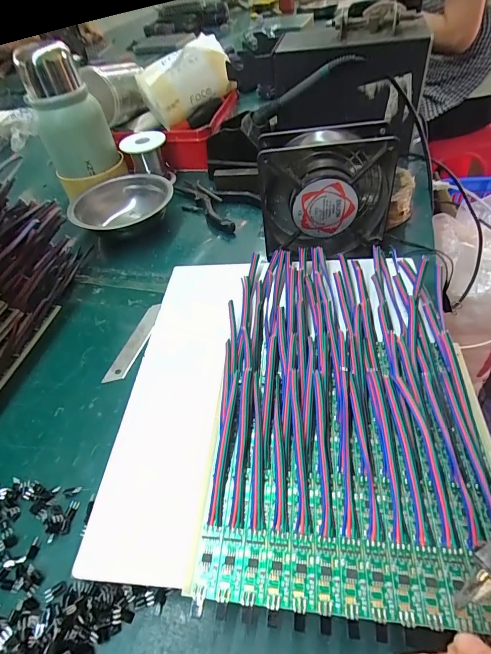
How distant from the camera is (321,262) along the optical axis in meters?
0.322

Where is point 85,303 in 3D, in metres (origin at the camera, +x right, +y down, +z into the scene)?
(-0.168, -0.025, 0.394)

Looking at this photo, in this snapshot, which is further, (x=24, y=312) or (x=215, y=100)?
(x=215, y=100)

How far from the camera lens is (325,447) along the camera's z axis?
0.226m

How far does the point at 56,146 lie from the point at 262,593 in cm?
51.6

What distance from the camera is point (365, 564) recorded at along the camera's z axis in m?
0.185

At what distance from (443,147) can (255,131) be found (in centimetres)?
98.9

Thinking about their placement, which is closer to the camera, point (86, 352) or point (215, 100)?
point (86, 352)

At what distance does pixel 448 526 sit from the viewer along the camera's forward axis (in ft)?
0.628

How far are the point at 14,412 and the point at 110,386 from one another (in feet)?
0.260

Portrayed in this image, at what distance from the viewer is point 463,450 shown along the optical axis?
0.216m

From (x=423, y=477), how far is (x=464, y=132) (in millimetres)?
1328

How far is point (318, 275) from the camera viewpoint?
0.306 metres

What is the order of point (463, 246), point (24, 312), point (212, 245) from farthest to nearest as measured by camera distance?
1. point (463, 246)
2. point (212, 245)
3. point (24, 312)

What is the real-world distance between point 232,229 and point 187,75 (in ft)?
0.948

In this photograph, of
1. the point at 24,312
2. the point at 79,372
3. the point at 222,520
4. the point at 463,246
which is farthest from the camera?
the point at 463,246

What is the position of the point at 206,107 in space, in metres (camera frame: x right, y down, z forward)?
(-0.063, -0.356, 0.606)

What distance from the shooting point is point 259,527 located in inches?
7.90

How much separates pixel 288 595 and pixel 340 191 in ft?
1.011

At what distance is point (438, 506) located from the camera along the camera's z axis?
0.649 feet

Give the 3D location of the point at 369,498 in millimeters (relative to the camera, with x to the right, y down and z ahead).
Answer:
(68, 94, 205)

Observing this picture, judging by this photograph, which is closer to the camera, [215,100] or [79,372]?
[79,372]

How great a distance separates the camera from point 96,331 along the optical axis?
0.365m
